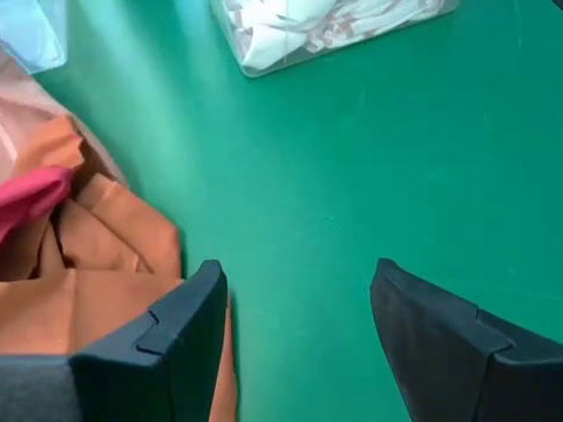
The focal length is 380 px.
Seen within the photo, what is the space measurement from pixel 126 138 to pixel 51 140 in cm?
9.6

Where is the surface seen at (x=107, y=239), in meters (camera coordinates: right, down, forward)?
(-0.106, 0.017, 0.224)

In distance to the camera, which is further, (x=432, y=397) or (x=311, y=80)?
(x=311, y=80)

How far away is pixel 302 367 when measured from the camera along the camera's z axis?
0.222 meters

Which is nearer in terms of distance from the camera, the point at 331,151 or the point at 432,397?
the point at 432,397

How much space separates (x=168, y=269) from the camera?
0.792 ft

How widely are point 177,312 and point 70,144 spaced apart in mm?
189

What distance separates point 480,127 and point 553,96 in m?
0.069

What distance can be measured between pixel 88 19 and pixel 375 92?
1.014 feet

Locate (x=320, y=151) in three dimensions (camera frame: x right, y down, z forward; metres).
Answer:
(0.030, -0.046, 0.296)

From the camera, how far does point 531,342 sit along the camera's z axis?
6.3 cm

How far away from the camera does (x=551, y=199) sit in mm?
266

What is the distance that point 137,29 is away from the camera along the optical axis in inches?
14.83

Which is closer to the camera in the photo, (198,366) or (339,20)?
(198,366)

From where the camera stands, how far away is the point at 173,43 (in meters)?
0.363

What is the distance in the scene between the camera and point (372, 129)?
30.4 centimetres

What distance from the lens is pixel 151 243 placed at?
24.3cm

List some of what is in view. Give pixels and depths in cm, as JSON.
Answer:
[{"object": "orange towel", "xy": [107, 253], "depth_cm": 22.1}]
